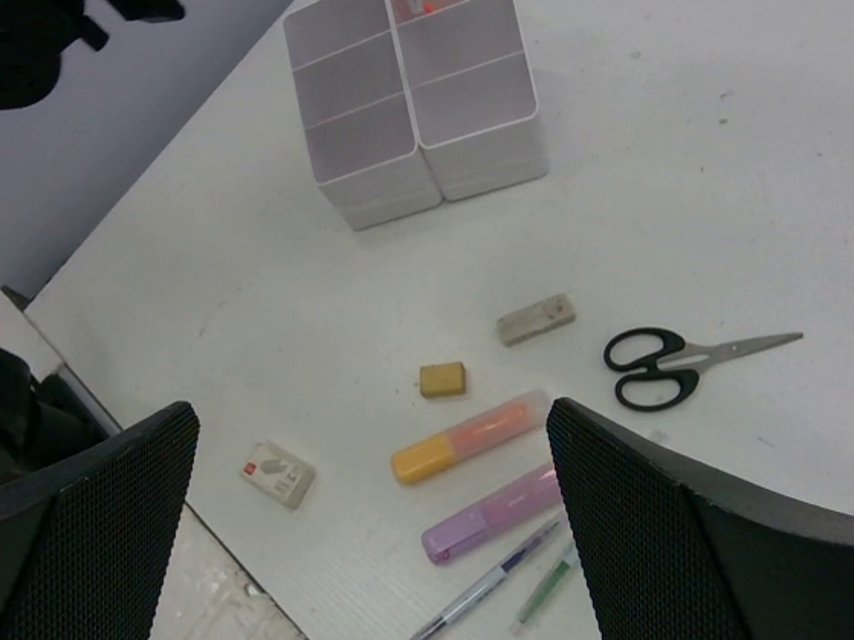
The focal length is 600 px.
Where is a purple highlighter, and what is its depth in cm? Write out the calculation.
Pixel: (529, 495)
Edge pixels: (484, 498), (502, 532)
Apparent span = sqrt((502 - 484)^2 + (532 - 498)^2) = 38 px
Actual span ≈ 2.3 cm
Distance = focal length * actual span / apparent span = 600 * 2.3 / 38 = 36.3 cm
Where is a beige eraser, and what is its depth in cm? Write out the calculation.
Pixel: (550, 313)
Edge pixels: (498, 334), (572, 305)
Apparent span = sqrt((572 - 498)^2 + (334 - 305)^2) = 79 px
Actual span ≈ 5.6 cm
Distance = focal length * actual span / apparent span = 600 * 5.6 / 79 = 42.5 cm
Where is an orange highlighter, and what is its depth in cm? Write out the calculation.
Pixel: (523, 413)
Edge pixels: (394, 473), (549, 401)
Apparent span = sqrt((549 - 394)^2 + (473 - 401)^2) = 171 px
Actual span ≈ 11.7 cm
Distance = focal length * actual span / apparent span = 600 * 11.7 / 171 = 41.1 cm
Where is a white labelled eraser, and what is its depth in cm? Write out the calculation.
Pixel: (271, 469)
Edge pixels: (267, 492), (290, 454)
Apparent span = sqrt((290 - 267)^2 + (492 - 454)^2) = 44 px
Actual span ≈ 3.3 cm
Distance = focal length * actual span / apparent span = 600 * 3.3 / 44 = 45.0 cm
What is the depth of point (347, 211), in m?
0.53
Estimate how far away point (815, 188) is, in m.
0.41
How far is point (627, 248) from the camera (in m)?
0.44
